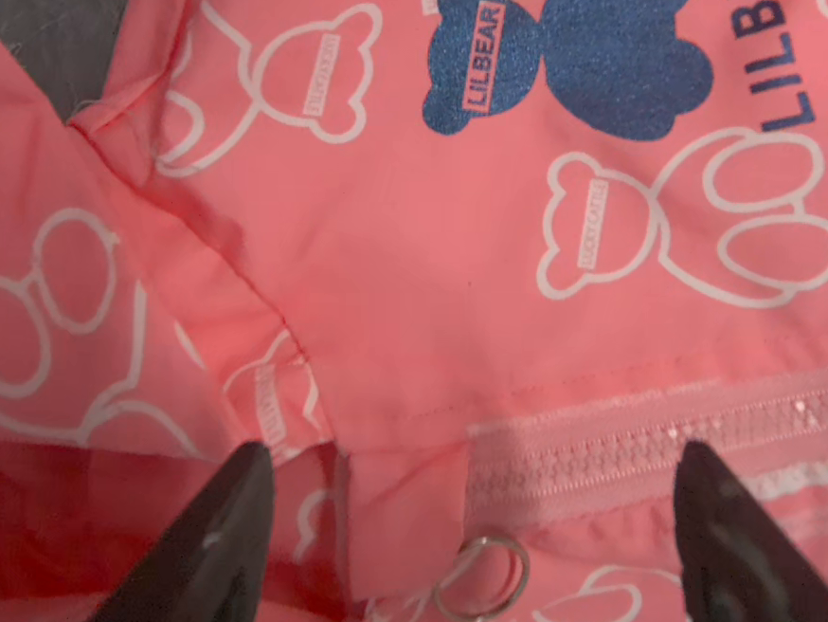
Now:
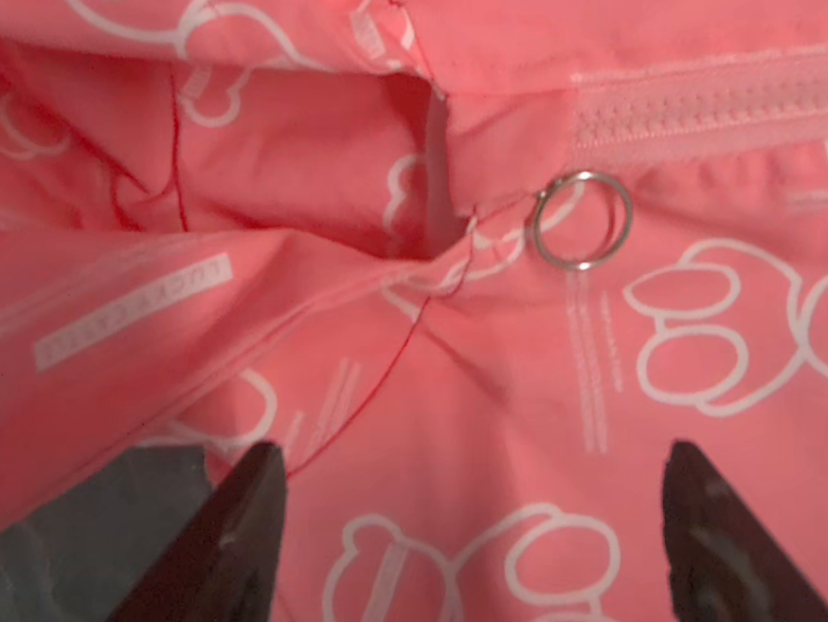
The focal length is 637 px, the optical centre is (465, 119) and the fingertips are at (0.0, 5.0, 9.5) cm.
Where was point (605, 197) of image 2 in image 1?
[503, 555]
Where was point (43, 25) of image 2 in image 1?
out of view
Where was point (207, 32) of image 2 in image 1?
[108, 429]
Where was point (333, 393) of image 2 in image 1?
out of view
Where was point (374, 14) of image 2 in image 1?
[278, 376]
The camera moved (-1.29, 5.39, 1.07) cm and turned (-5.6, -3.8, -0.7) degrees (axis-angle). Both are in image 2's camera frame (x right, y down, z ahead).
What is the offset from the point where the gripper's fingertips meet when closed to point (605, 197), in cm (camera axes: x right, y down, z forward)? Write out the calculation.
In image 1: (503, 555)
Lens distortion: small, but non-square pixels can throw off triangulation
Depth by eye ≈ 13.6 cm
Right of the camera = (x - centre x) * depth / focal length = (605 - 465) * 13.6 / 637 = 3.0 cm
Down from the camera = (y - centre y) * depth / focal length = (197 - 119) * 13.6 / 637 = 1.7 cm
Offset = (right, down, depth) - fingertips = (3.0, 1.7, 13.6) - (0.0, 5.0, 9.5) = (3.0, -3.3, 4.1) cm
If I closed now, would that point be between the fingertips? no
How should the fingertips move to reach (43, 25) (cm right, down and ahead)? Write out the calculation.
In image 1: out of view, so can't triangulate
Depth by eye ≈ 13.2 cm
Right of the camera ≈ -8.8 cm
Down from the camera ≈ -1.8 cm
Offset = (right, down, depth) - fingertips = (-8.8, -1.8, 13.2) - (0.0, 5.0, 9.5) = (-8.8, -6.8, 3.7) cm
If I closed now, would that point be between the fingertips? no
